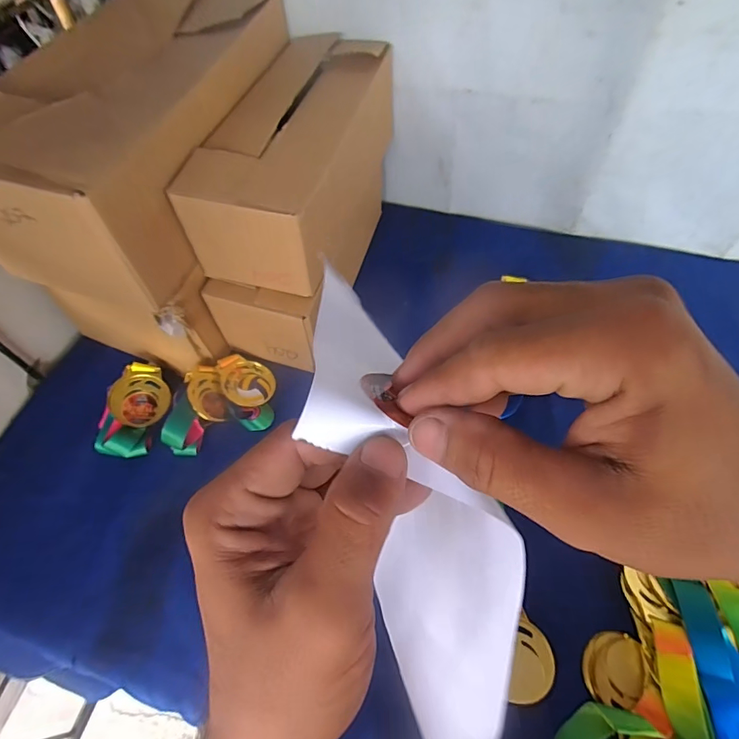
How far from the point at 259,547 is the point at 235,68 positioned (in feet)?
1.592

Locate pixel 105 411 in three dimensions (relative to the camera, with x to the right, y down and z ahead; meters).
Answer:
(-0.309, 0.050, 0.518)

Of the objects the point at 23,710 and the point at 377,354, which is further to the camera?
the point at 23,710

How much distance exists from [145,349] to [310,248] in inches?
10.48

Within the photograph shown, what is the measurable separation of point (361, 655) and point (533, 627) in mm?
344

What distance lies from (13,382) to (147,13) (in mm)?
455

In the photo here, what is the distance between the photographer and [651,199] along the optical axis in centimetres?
58.2

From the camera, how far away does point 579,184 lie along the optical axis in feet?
1.949

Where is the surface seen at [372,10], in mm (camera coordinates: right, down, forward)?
(3, -411, 506)

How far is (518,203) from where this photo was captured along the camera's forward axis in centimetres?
64.9

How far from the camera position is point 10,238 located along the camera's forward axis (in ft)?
1.325

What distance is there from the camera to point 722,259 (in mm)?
622

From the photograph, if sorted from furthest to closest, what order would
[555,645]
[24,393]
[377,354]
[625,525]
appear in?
[24,393] → [555,645] → [377,354] → [625,525]

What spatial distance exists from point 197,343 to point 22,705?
0.663 meters

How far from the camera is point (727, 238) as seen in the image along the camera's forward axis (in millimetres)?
598

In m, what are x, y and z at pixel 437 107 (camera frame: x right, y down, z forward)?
(0.089, -0.340, 0.575)

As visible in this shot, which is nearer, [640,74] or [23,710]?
[640,74]

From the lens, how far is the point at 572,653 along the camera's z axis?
390mm

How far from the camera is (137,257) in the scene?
1.295 feet

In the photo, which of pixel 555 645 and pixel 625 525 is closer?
pixel 625 525

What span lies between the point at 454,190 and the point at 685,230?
0.322 m

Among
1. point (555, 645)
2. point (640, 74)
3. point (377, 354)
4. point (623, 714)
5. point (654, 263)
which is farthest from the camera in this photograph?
point (654, 263)

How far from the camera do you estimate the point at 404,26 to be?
0.512 metres
